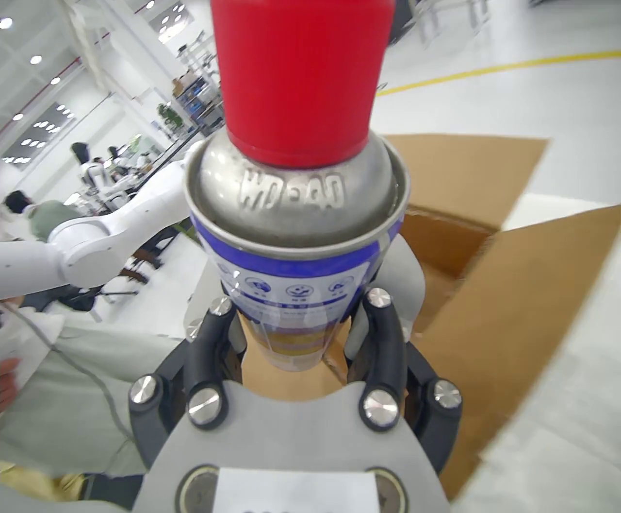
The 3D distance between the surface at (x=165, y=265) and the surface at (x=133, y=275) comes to 0.411 m.
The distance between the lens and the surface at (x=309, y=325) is 0.086 m.
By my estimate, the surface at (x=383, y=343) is 0.071 m from the camera.
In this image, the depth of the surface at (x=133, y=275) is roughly 2.754 m.
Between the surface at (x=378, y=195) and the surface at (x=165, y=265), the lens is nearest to the surface at (x=378, y=195).
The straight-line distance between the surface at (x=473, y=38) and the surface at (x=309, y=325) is 3.729 m.
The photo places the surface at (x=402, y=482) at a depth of 0.046 m.
